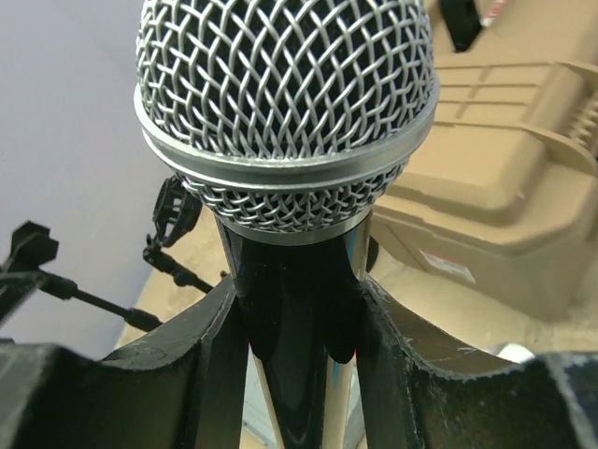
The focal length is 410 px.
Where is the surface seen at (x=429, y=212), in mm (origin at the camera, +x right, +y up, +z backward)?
(93, 8, -287)

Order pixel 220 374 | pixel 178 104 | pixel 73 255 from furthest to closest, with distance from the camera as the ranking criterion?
pixel 73 255, pixel 220 374, pixel 178 104

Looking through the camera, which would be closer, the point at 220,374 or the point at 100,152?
the point at 220,374

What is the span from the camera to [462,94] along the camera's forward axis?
29.3cm

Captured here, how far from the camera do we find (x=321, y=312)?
0.101 metres

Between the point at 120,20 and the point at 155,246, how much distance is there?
57.2cm

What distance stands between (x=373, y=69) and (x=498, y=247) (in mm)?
222

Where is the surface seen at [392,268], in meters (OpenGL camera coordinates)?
(0.119, -0.056, -0.511)

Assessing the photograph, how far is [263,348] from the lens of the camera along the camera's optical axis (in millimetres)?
114

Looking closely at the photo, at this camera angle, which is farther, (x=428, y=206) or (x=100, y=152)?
(x=100, y=152)

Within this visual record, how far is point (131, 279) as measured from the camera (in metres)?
0.897

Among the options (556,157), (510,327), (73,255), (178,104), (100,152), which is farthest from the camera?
(100,152)

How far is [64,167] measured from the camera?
2.668 feet

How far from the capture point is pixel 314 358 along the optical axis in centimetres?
11.2

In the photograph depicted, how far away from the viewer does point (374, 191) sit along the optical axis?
7.6 centimetres

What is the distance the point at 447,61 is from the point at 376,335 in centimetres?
29.6

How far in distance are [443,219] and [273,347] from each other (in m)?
0.202

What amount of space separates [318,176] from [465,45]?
0.325 m

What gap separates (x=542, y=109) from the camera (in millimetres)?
246

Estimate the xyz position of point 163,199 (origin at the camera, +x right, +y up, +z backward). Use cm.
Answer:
(-15.3, 2.8, -46.5)

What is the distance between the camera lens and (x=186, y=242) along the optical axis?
839 millimetres

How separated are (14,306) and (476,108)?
46.8 centimetres

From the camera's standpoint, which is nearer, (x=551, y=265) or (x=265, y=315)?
(x=265, y=315)
